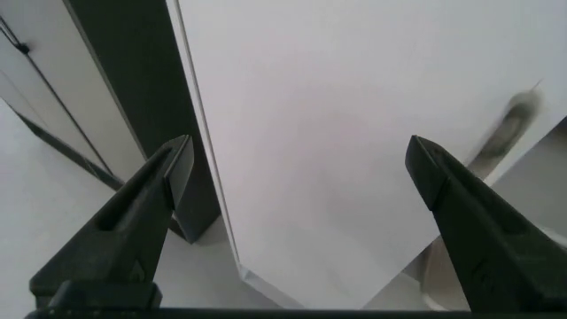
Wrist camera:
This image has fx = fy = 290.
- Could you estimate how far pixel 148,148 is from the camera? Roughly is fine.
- 58 cm from the camera.
